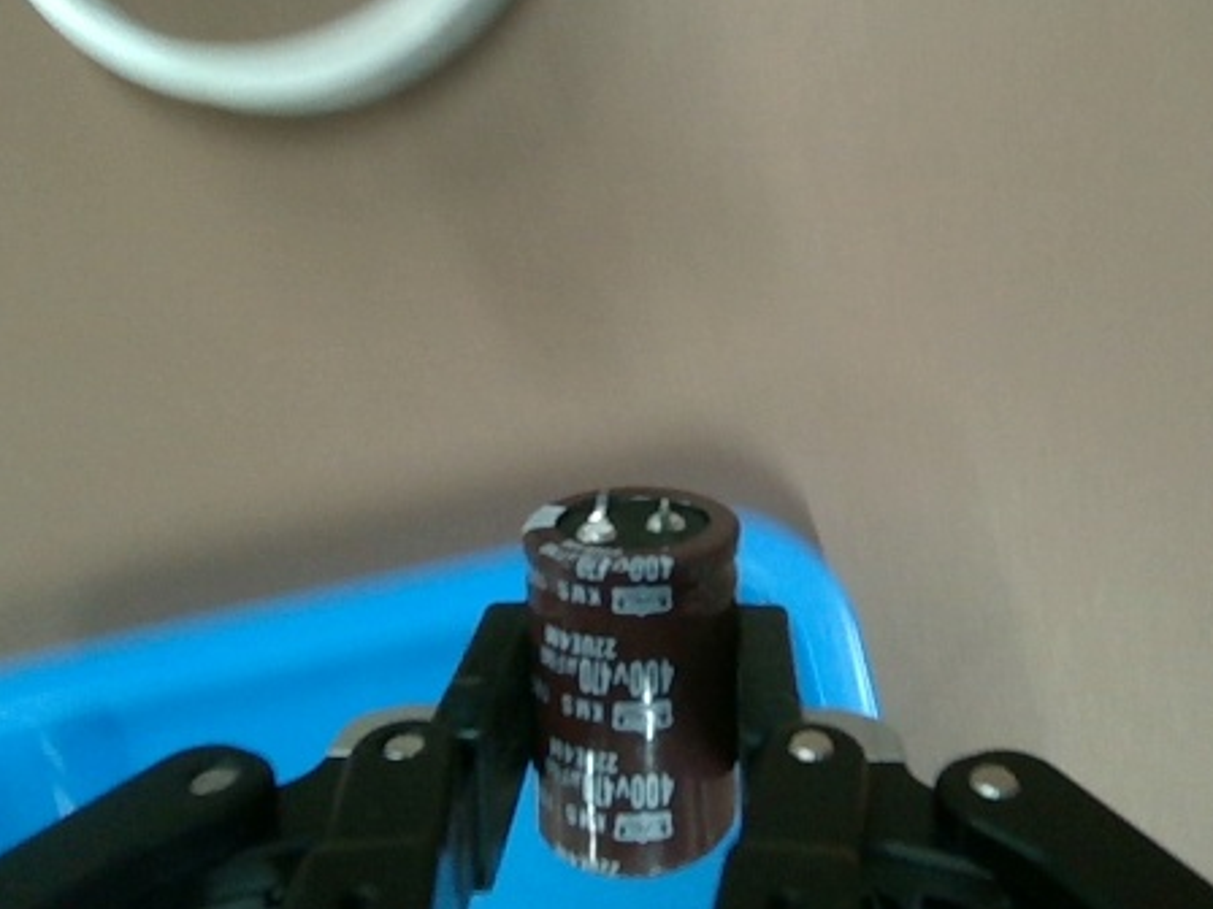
1. Grasp planning: width of the dark brown capacitor in centimeters? Answer in JSON.
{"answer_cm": 2.7}
2. I need the length of the dark brown capacitor. [centimeters] Answer in JSON.
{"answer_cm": 5.0}
3. What is the depth value of the dark brown capacitor in centimeters? Answer in JSON.
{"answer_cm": 13.3}
